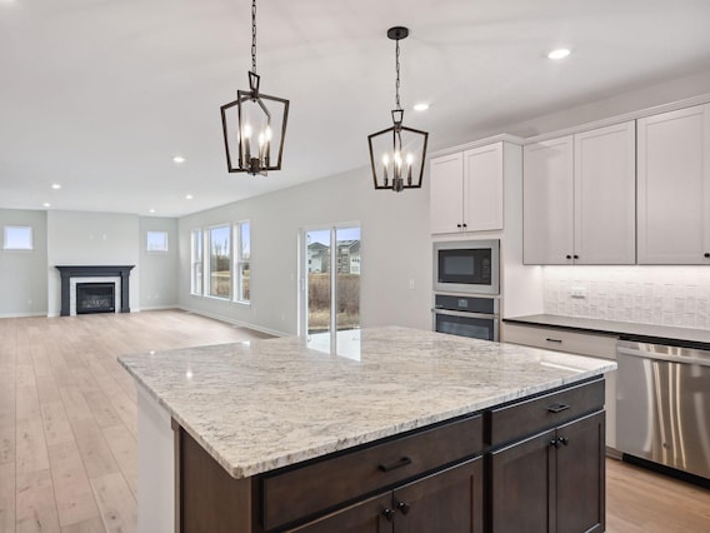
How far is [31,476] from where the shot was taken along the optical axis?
2925mm

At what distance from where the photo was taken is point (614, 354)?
323 centimetres

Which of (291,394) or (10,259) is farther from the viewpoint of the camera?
(10,259)

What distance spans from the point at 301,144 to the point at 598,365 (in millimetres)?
3804

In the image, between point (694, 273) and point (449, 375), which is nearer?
point (449, 375)

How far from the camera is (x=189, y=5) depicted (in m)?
2.28

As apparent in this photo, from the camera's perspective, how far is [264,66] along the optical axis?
299cm

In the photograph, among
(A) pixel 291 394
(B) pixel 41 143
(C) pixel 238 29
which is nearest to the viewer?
(A) pixel 291 394

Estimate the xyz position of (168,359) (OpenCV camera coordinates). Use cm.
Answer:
(-86, 43, 209)

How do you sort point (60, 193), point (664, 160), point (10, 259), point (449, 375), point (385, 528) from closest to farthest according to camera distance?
1. point (385, 528)
2. point (449, 375)
3. point (664, 160)
4. point (60, 193)
5. point (10, 259)

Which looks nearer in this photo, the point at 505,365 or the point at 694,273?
the point at 505,365

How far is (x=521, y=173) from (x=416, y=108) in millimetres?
1075

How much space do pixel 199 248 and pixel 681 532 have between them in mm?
11013

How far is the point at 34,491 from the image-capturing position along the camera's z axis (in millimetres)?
2745

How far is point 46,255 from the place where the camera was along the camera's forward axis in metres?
11.1

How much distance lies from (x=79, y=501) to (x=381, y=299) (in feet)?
12.8

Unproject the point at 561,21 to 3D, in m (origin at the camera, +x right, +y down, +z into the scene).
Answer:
(1.11, -1.31, 2.52)

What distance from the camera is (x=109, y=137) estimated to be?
4.60 metres

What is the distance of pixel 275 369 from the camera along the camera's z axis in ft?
6.40

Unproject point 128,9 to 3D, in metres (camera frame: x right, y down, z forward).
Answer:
(-1.15, -1.31, 2.30)

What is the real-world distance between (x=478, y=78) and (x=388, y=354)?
2.14 metres

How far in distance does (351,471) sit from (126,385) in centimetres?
453

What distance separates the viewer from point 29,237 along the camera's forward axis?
1097 centimetres
